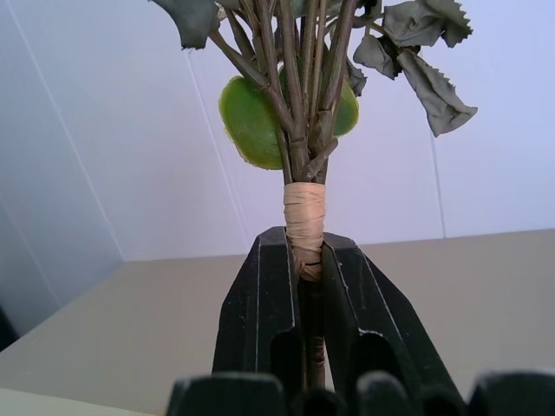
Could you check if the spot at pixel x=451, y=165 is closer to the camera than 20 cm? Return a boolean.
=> false
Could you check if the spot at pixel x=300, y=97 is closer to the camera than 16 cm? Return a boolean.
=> true
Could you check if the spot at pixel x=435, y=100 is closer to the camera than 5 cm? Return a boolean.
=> false
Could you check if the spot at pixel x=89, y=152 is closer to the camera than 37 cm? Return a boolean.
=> false
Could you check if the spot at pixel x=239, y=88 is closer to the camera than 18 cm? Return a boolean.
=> true
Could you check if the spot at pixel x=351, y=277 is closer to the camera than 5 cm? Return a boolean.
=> false
